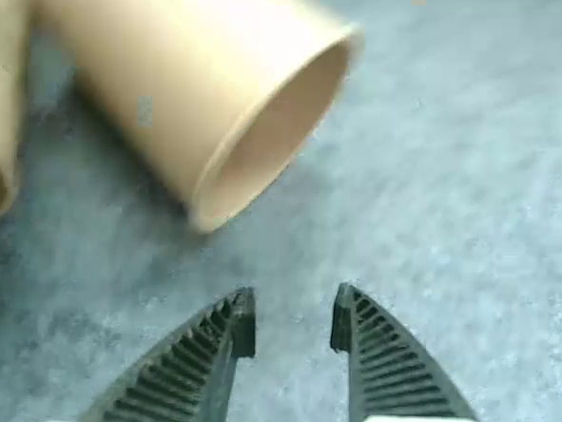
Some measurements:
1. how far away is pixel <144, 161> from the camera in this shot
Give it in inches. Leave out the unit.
6.7
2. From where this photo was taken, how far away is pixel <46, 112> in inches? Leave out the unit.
6.6
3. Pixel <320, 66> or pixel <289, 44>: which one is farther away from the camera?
pixel <320, 66>
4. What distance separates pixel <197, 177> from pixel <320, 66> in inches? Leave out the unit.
2.4
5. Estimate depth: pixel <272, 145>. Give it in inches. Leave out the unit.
6.7
